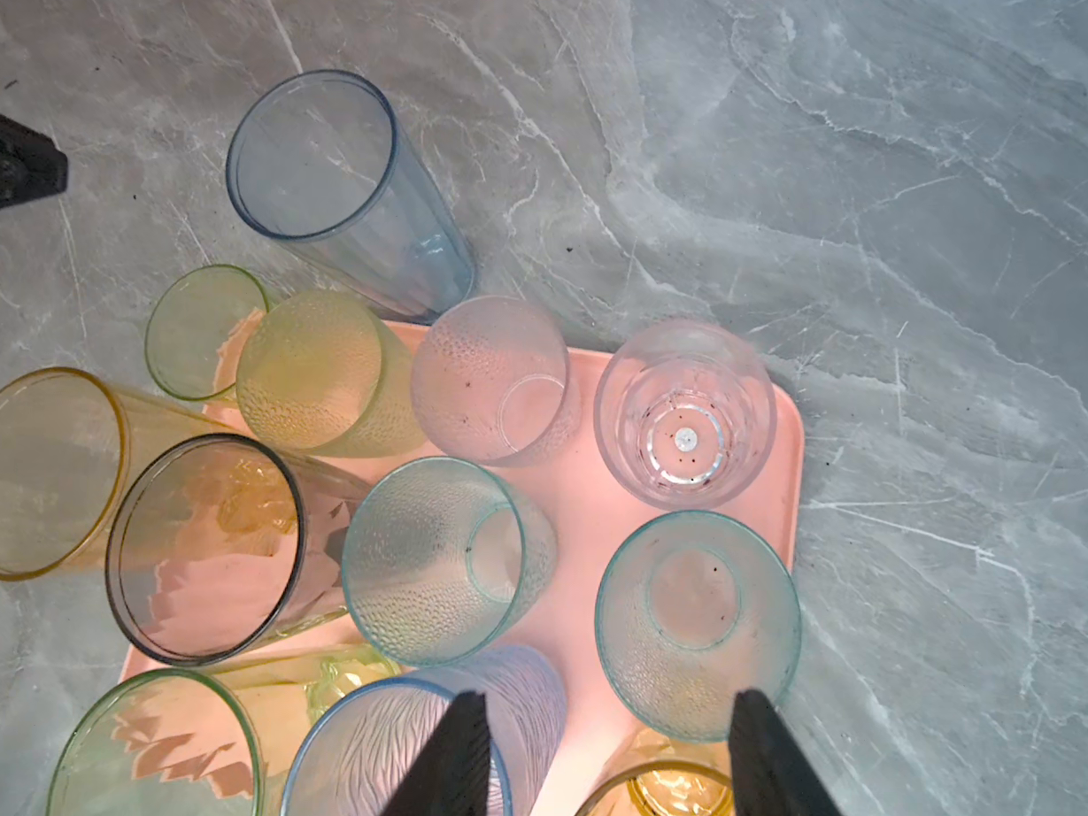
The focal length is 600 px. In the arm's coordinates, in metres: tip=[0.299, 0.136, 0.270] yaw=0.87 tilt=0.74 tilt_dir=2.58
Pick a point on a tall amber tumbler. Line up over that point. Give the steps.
Tall amber tumbler: at (51, 452)
Spot straight below the gripper: (668, 630)
Gap right in the image: about -0.267 m
Gap up in the image: about 0.064 m
Image right, in the arm's axes = (cos(yaw), sin(yaw)) = (cos(0.87), sin(0.87)) = (0.645, 0.764)
Image up, in the arm's axes = (-sin(yaw), cos(yaw)) = (-0.764, 0.645)
Move = gap right * image right + gap up * image up = -0.267 * (0.645, 0.764) + 0.064 * (-0.764, 0.645) = (-0.221, -0.163) m
Target = tip + move = (0.299, 0.136) + (-0.221, -0.163) = (0.078, -0.027) m
Distance to move = sqrt((-0.221)^2 + (-0.163)^2) = 0.275 m
Lined up before the move (within 0.02 m)? 0.275 >= 0.02, so no
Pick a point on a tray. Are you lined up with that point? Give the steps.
Tray: at (571, 485)
Spot straight below the gripper: (668, 630)
Gap right in the image: about -0.063 m
Gap up in the image: about 0.066 m
Image right, in the arm's axes = (cos(yaw), sin(yaw)) = (cos(0.87), sin(0.87)) = (0.645, 0.764)
Image up, in the arm's axes = (-sin(yaw), cos(yaw)) = (-0.764, 0.645)
Move = gap right * image right + gap up * image up = -0.063 * (0.645, 0.764) + 0.066 * (-0.764, 0.645) = (-0.091, -0.006) m
Target = tip + move = (0.299, 0.136) + (-0.091, -0.006) = (0.208, 0.130) m
Distance to move = sqrt((-0.091)^2 + (-0.006)^2) = 0.091 m
Lined up (within 0.02 m)? 0.091 >= 0.02, so no
